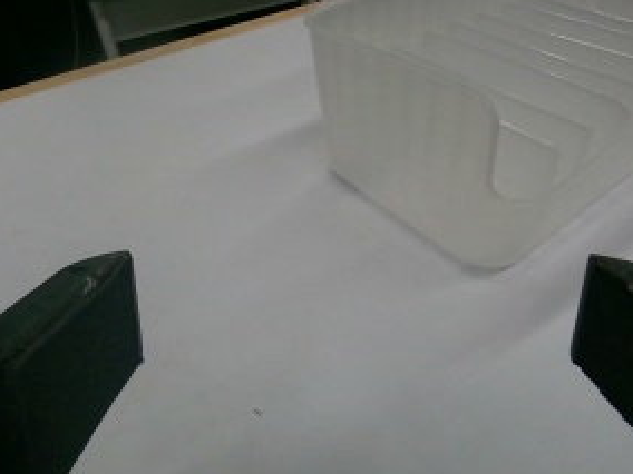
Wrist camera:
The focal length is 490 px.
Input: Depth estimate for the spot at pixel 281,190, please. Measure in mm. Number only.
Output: 294
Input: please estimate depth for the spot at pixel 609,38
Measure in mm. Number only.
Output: 307
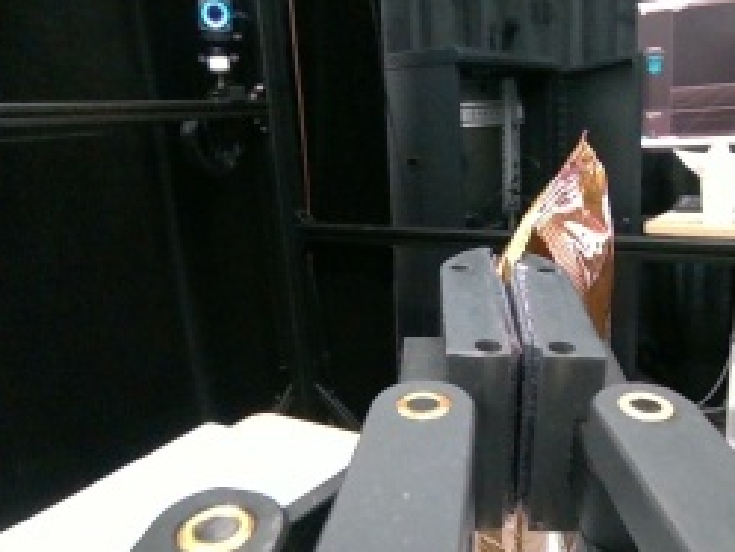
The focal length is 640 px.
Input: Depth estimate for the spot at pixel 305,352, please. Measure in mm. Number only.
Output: 1694
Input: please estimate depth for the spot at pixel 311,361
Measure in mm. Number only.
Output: 1710
